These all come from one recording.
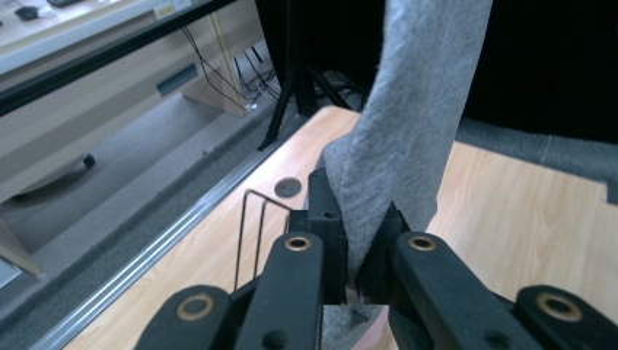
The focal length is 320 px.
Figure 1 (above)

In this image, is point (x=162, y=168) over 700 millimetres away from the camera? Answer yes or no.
Yes.

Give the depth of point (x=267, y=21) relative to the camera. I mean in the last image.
1322 millimetres.

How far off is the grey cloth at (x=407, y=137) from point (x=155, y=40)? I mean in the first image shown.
1073 millimetres.

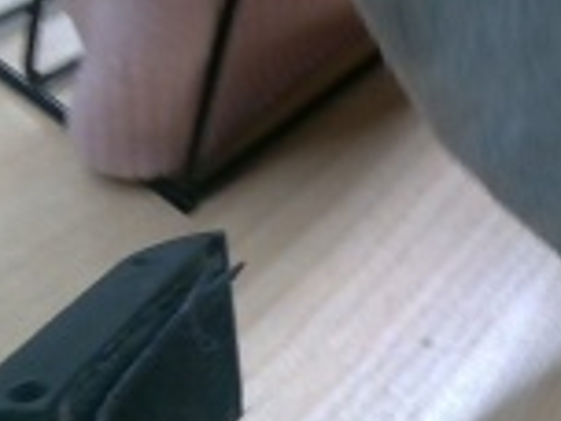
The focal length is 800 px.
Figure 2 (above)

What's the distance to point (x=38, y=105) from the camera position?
247 millimetres.

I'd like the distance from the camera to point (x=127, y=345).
78 millimetres.

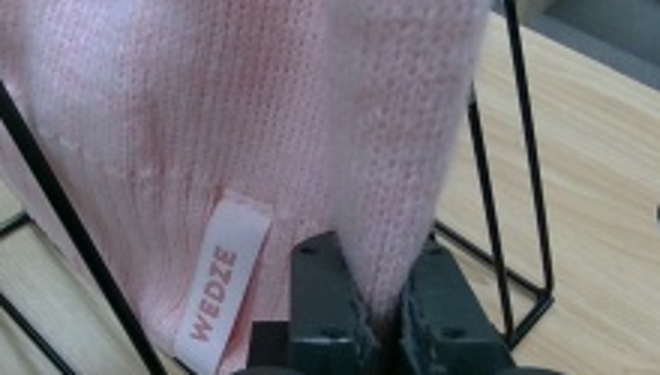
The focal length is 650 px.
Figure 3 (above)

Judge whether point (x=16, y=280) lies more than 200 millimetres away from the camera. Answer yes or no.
Yes.

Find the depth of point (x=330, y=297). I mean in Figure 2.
199 millimetres.

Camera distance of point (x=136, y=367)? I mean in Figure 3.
235 millimetres.

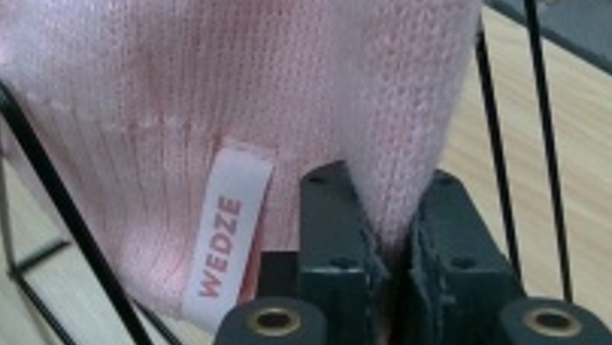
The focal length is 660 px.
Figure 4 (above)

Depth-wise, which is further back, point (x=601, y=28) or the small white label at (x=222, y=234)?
Point (x=601, y=28).

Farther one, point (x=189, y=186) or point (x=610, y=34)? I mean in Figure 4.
Point (x=610, y=34).

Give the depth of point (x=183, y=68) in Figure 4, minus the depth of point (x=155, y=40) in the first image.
-833 millimetres.

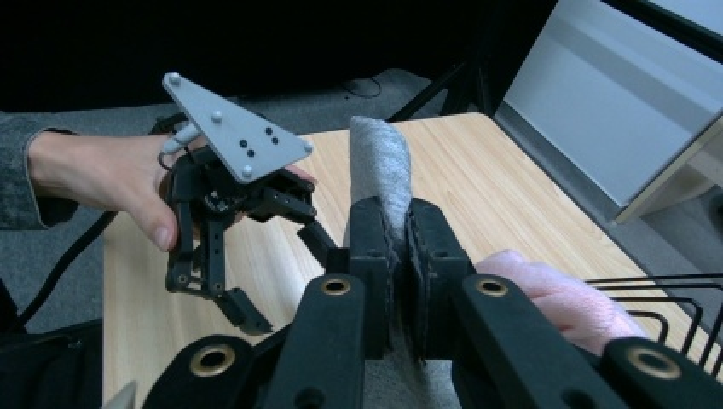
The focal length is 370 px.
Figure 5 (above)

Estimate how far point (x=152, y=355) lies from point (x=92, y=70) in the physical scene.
1350 millimetres.

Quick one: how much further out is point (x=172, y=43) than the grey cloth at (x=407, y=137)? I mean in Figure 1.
1248 millimetres.

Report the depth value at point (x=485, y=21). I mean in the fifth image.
1369 millimetres.

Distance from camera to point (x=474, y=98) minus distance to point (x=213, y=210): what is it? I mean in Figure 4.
250 millimetres.

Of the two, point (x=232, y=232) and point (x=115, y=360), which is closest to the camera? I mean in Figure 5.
Point (x=115, y=360).

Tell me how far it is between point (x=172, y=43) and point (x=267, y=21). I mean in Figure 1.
412 millimetres.

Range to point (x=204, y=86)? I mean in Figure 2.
203 millimetres.

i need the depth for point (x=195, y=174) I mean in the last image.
245 millimetres.

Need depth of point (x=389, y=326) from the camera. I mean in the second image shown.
192 millimetres.

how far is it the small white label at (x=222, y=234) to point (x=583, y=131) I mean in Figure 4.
293 millimetres.

